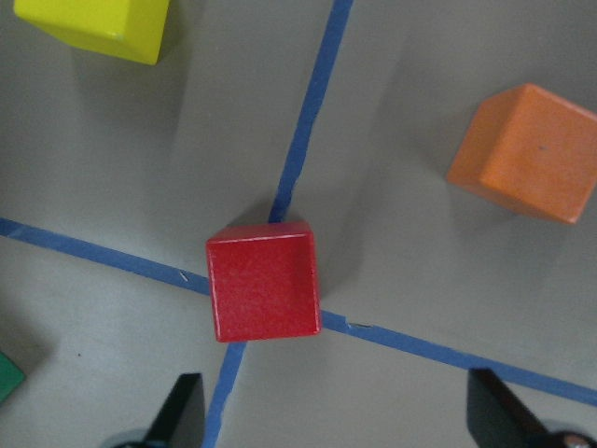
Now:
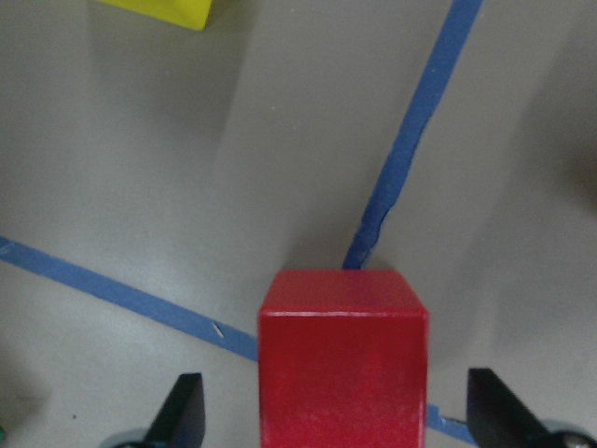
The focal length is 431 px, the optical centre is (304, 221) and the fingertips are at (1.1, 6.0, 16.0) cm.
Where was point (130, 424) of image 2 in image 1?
[122, 355]
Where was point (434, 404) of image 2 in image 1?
[342, 315]
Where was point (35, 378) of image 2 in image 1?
[48, 328]
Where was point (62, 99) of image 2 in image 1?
[56, 118]
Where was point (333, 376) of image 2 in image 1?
[258, 279]
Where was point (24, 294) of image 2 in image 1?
[36, 264]
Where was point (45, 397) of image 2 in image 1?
[55, 342]
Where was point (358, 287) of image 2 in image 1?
[276, 228]
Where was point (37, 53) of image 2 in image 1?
[35, 87]
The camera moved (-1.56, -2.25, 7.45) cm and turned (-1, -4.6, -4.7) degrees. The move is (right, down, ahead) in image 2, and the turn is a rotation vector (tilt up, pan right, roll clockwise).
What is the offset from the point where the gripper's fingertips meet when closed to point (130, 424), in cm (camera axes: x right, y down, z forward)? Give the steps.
Same point in image 1: (122, 355)
Lens distortion: small
With the camera's turn undone = (122, 355) rotated by (1, 4.6, 4.7) degrees = (153, 329)
Parallax in y = 329 - 424 = -95 px
Pixels from centre = 329 - 221 = 108 px
Depth = (focal length * move down - pixels from centre * move ahead) / parallax = (431 * (-2.25) - 108 * 7.45) / (-95) = (-969.75 - 804.6) / (-95) = -1774.35 / (-95) = 18.7 cm
Right of the camera = (x - centre x) * depth / focal length = (130 - 304) * 18.7 / 431 = -7.5 cm
Down from the camera = (y - centre y) * depth / focal length = (424 - 221) * 18.7 / 431 = 8.8 cm
Offset = (right, down, depth) - fingertips = (-7.5, 8.8, 18.7) - (1.1, 6.0, 16.0) = (-8.6, 2.8, 2.7) cm
Is that point where the fingertips would close? no
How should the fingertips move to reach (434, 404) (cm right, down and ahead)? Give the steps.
Same point in image 1: (342, 315)
Lens distortion: small
With the camera's turn undone = (342, 315) rotated by (1, 4.6, 4.7) degrees = (369, 312)
Parallax in y = 312 - 404 = -92 px
Pixels from centre = 312 - 221 = 91 px
Depth = (focal length * move down - pixels from centre * move ahead) / parallax = (431 * (-2.25) - 91 * 7.45) / (-92) = (-969.75 - 677.95) / (-92) = -1647.7 / (-92) = 17.9 cm
Right of the camera = (x - centre x) * depth / focal length = (434 - 304) * 17.9 / 431 = 5.4 cm
Down from the camera = (y - centre y) * depth / focal length = (404 - 221) * 17.9 / 431 = 7.6 cm
Offset = (right, down, depth) - fingertips = (5.4, 7.6, 17.9) - (1.1, 6.0, 16.0) = (4.3, 1.6, 1.9) cm
Is that point where the fingertips would close? no
